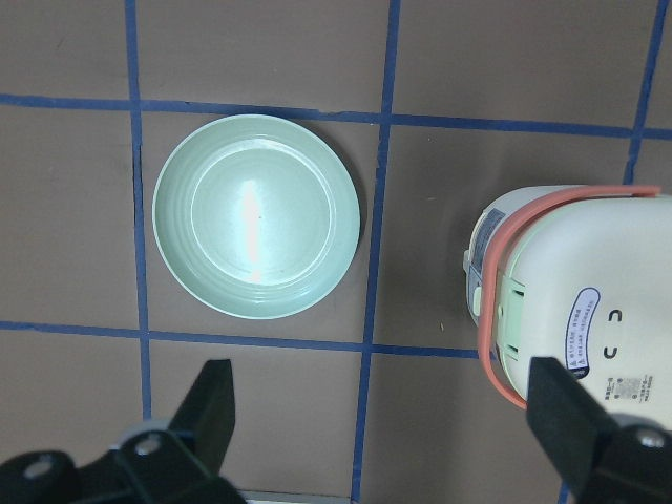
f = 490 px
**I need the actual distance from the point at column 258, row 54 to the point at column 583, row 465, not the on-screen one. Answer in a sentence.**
The actual distance between the point at column 258, row 54 and the point at column 583, row 465 is close to 0.449 m.

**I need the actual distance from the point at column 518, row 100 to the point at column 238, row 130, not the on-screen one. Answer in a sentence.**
The actual distance between the point at column 518, row 100 and the point at column 238, row 130 is close to 0.274 m.

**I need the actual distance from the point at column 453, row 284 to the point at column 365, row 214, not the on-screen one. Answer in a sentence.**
The actual distance between the point at column 453, row 284 and the point at column 365, row 214 is close to 0.116 m.

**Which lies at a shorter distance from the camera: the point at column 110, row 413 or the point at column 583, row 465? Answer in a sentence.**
Of the point at column 583, row 465 and the point at column 110, row 413, the one nearer the lens is the point at column 583, row 465.

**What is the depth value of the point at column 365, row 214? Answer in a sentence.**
The point at column 365, row 214 is at a depth of 0.494 m.

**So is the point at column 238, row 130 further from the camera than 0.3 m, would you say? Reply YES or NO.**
YES

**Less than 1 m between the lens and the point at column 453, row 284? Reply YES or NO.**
YES

